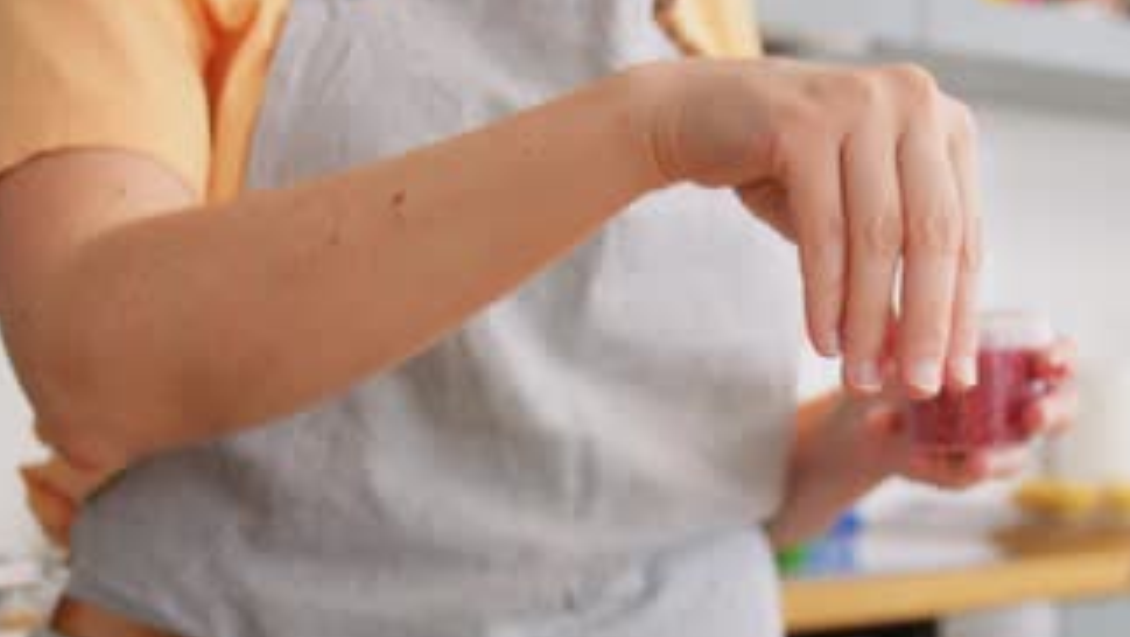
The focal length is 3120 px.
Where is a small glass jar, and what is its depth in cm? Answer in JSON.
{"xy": [995, 386], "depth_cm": 135.5}
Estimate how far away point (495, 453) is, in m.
1.355
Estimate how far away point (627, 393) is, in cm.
139.5
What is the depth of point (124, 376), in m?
1.211
